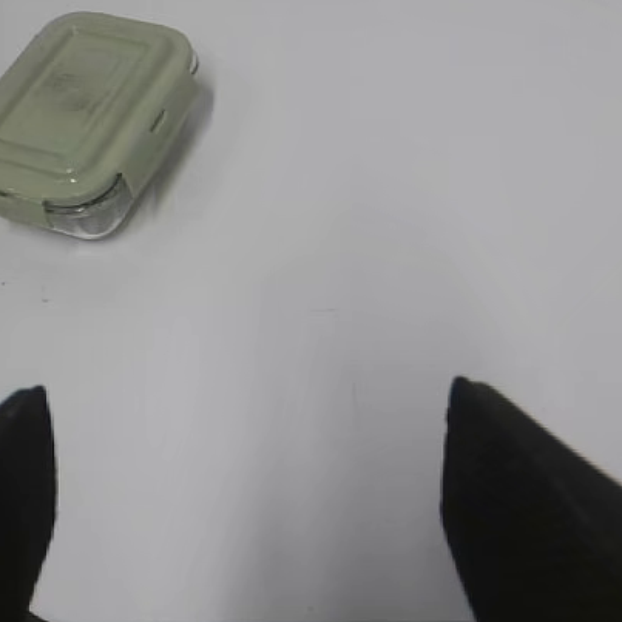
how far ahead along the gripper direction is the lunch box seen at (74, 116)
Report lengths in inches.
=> 12.4 inches
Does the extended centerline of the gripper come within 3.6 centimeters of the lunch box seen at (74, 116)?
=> no
